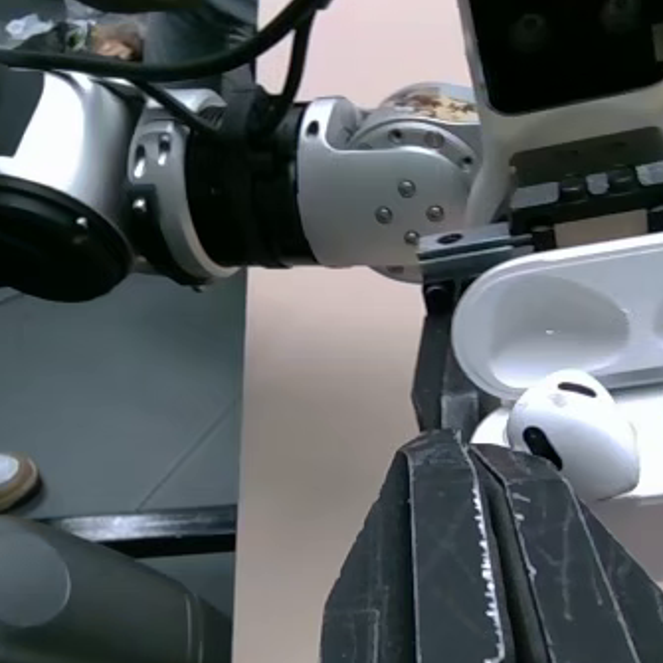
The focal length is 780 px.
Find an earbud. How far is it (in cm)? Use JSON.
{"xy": [567, 420], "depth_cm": 11.0}
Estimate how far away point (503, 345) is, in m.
0.13
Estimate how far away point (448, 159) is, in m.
0.24
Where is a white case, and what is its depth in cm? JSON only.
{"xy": [628, 311], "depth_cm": 12.0}
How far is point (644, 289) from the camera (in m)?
0.12
